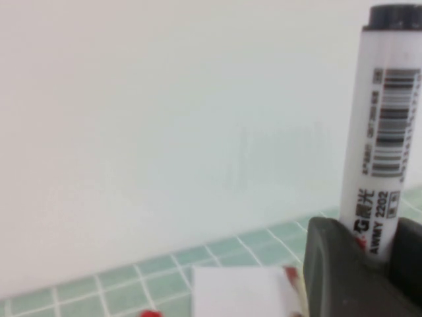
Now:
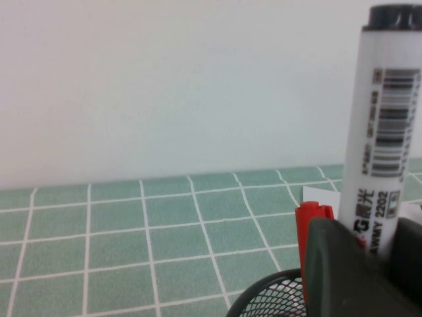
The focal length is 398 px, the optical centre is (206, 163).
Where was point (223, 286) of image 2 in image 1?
out of view
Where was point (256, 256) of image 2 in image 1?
out of view
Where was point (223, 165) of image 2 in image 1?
[124, 258]
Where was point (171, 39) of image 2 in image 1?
[59, 169]
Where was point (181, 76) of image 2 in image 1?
[73, 195]
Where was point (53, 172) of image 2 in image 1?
out of view
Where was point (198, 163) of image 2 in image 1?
[100, 260]
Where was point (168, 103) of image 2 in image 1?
[65, 217]
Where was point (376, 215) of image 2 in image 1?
moved
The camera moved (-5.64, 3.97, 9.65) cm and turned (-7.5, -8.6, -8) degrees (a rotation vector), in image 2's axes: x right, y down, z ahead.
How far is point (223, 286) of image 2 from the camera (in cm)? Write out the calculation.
In image 1: out of view, so can't triangulate
Depth ≈ 30.1 cm
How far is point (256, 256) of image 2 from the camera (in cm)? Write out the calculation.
In image 1: out of view, so can't triangulate
Depth ≈ 32.8 cm
